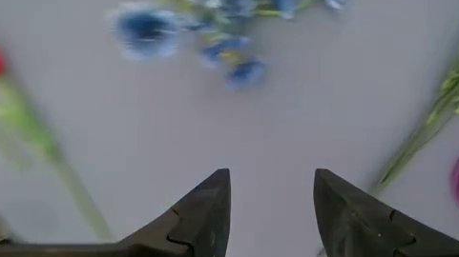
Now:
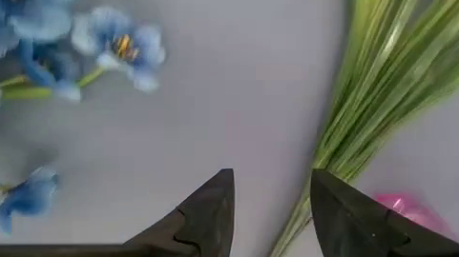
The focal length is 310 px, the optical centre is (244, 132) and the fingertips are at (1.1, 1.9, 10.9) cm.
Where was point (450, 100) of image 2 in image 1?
out of view
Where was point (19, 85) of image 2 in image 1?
[268, 4]
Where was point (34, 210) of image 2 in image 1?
[247, 77]
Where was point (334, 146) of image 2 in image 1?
out of view
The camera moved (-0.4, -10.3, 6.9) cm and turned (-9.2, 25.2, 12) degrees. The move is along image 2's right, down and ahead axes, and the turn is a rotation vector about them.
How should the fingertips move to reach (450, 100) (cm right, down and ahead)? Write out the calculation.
Same point in image 1: out of view, so can't triangulate
Estimated depth ≈ 17.0 cm
Right of the camera ≈ 11.5 cm
Down from the camera ≈ -1.8 cm
Offset = (right, down, depth) − fingertips = (11.5, -1.8, 17.0) − (1.1, 1.9, 10.9) = (10.4, -3.7, 6.1) cm
Between the fingers? no
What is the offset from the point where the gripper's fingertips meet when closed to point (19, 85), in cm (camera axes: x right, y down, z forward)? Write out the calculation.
Same point in image 1: (268, 4)
Lens distortion: small
Corrected for the turn = (268, 4) rotated by (9.2, -25.2, -12) degrees = (83, -61)
Disparity in y = -61 − 85 = -146 px
Pixels from centre = -61 − 132 = -193 px
Depth = (focal length × move down − pixels from centre × move ahead) ÷ disparity = (310 × (-10.3) − (-193) × 6.9) ÷ (-146) = (-3193 − (-1331.7)) ÷ (-146) = -1861.3 ÷ (-146) = 12.7 cm
Right of the camera = (x − centre x) × depth ÷ focal length = (19 − 244) × 12.7 ÷ 310 = -9.2 cm
Down from the camera = (y − centre y) × depth ÷ focal length = (85 − 132) × 12.7 ÷ 310 = -1.9 cm
Offset = (right, down, depth) − fingertips = (-9.2, -1.9, 12.7) − (1.1, 1.9, 10.9) = (-10.3, -3.8, 1.8) cm
Between the fingers? no
